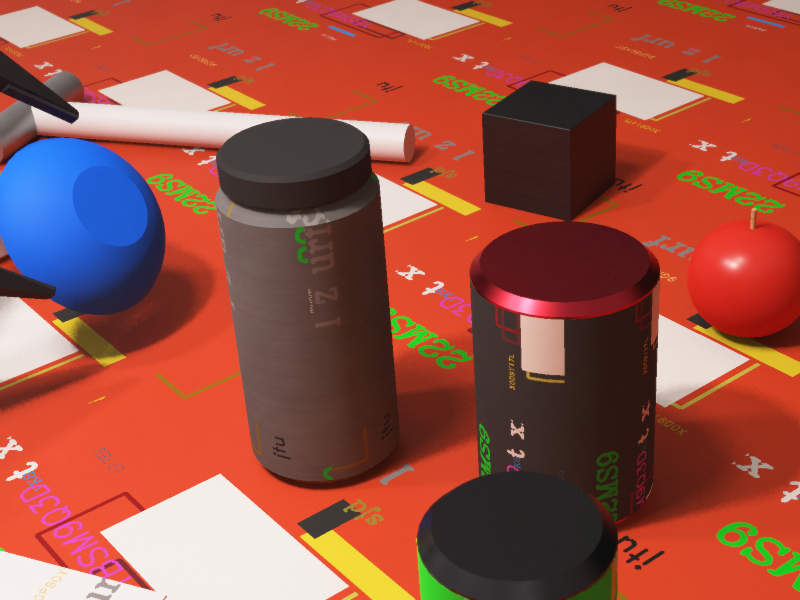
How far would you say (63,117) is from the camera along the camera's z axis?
27.05 inches

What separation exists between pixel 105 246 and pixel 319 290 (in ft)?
0.542

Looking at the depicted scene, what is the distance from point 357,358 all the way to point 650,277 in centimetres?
12.7

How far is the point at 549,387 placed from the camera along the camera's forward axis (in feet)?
1.692

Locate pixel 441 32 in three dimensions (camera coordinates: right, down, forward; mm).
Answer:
(34, -217, 1100)

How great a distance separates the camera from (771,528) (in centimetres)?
55.0

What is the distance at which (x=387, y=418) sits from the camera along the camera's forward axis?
592mm

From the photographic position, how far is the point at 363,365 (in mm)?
567

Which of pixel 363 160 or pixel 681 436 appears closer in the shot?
pixel 363 160

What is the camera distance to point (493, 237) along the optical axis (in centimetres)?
78.5

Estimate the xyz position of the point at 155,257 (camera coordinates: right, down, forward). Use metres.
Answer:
(-0.124, -0.022, 0.690)

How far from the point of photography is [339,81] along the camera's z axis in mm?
1020

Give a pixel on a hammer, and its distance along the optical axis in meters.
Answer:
(165, 125), 0.917 meters

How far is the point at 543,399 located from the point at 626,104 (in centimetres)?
47.1

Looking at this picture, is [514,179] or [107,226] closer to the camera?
[107,226]

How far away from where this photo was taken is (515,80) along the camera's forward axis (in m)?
0.998

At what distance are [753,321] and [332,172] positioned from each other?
0.240 meters

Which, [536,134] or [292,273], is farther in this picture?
[536,134]

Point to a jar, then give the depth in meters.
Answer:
(309,296), 0.541 meters
